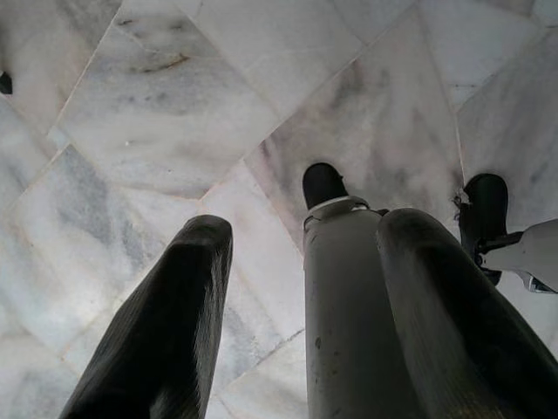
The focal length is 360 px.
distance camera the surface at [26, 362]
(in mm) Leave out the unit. 740
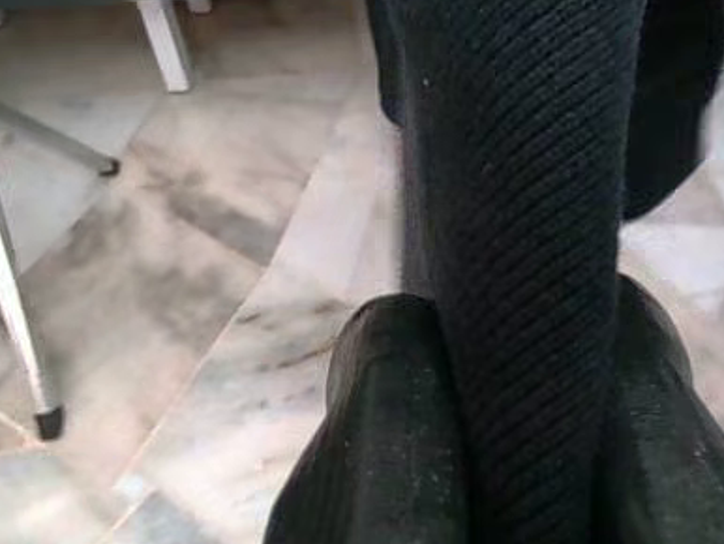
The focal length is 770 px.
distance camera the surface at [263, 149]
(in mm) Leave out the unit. 1176
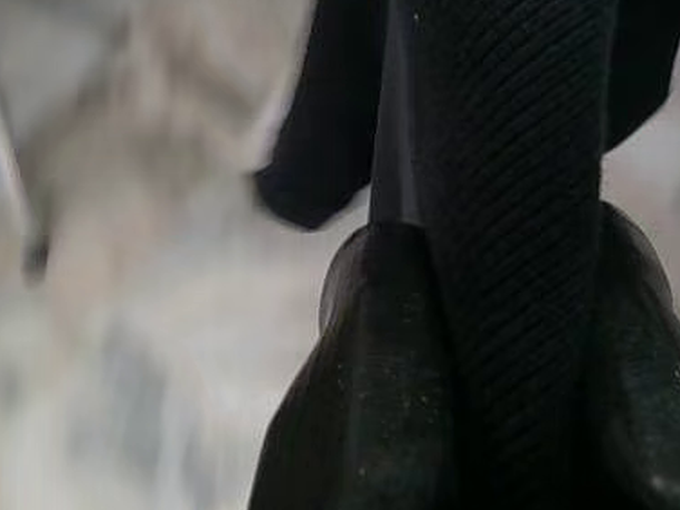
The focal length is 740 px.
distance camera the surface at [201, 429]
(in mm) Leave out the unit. 810
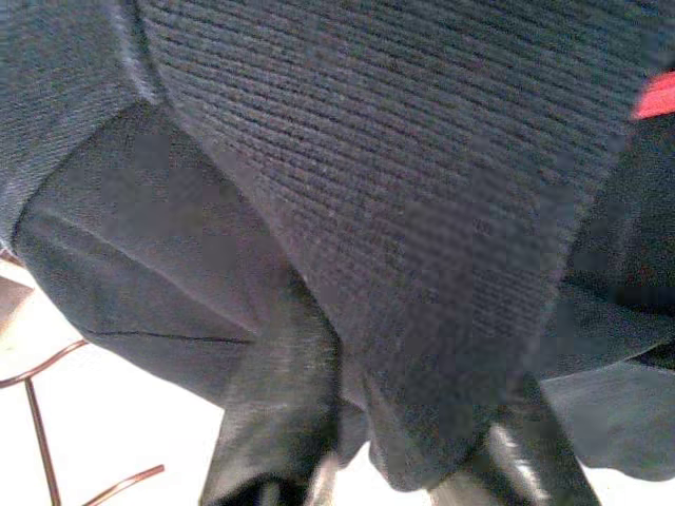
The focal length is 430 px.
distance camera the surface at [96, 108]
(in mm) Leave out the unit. 79
